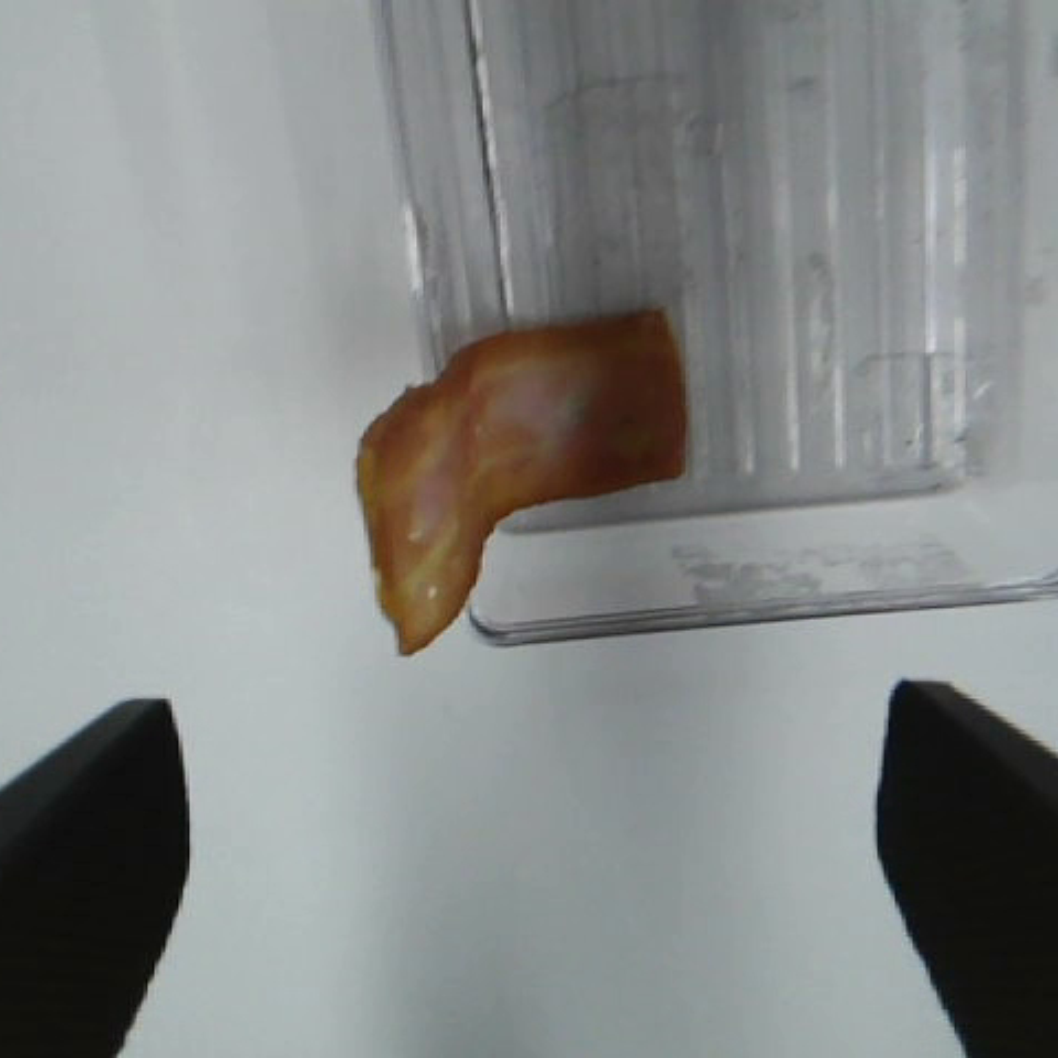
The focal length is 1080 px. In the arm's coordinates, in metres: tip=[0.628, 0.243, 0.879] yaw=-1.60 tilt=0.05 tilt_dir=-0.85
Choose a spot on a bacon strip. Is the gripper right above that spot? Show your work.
Bacon strip: pixel (547, 413)
Going straight down, the gripper lands at: (497, 428)
Error right in the picture ≈ 0.012 m
Error up in the picture ≈ 0.001 m
Picture right, in the arm's axes = (cos(yaw), sin(yaw)) = (cos(-1.60), sin(-1.60)) = (-0.029, -1.000)
Picture up, in the arm's axes = (-sin(yaw), cos(yaw)) = (1.000, -0.029)
Move = error right · picture right + error up · picture up = 0.012 · (-0.029, -1.000) + 0.001 · (1.000, -0.029) = (0.001, -0.012) m
Target = tip + move = (0.628, 0.243) + (0.001, -0.012) = (0.629, 0.231) m
Length of the move = √(0.001² + (-0.012)²) = 0.012 m
Lined up (within 0.02 m)? 0.012 < 0.02, so yes
